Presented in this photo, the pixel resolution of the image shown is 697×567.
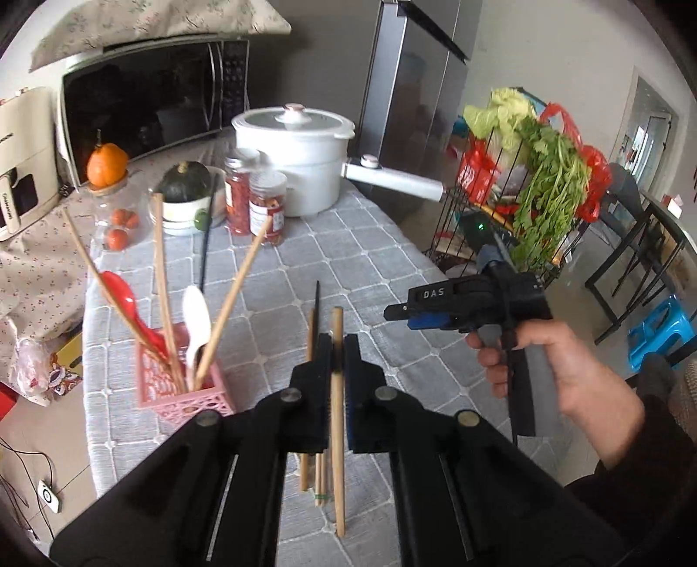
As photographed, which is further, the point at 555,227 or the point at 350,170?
the point at 350,170

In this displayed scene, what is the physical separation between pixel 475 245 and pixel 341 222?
0.333 m

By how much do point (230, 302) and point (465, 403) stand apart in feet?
0.969

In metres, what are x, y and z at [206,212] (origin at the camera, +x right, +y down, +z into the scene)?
(-0.216, -0.102, 0.400)

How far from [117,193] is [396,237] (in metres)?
0.532

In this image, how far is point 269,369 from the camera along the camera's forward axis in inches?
11.59

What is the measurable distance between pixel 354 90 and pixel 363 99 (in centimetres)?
3.6

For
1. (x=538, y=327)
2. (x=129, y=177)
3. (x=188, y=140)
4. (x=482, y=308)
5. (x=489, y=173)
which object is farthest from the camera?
(x=188, y=140)

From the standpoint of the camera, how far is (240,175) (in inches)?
14.92

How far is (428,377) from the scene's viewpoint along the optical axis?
1.015 ft

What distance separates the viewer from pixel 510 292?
175mm

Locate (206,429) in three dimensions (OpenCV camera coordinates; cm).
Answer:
(-3.3, 3.9, 5.4)

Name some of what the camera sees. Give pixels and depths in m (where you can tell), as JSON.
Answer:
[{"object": "bowl", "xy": [178, 211], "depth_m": 0.386}, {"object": "wooden chopstick", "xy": [338, 436]}, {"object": "grey quilted cloth", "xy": [370, 271], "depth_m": 0.439}, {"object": "pink basket", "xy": [184, 399], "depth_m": 0.163}, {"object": "black chopstick", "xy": [316, 301], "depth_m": 0.376}, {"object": "white spoon", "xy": [197, 321], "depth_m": 0.193}]

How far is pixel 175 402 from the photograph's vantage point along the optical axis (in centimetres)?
16.1

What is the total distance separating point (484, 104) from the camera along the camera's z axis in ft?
6.475

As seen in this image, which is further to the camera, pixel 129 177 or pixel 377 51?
pixel 377 51

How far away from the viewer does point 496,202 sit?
17.14 inches

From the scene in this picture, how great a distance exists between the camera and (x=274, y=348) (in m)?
0.316
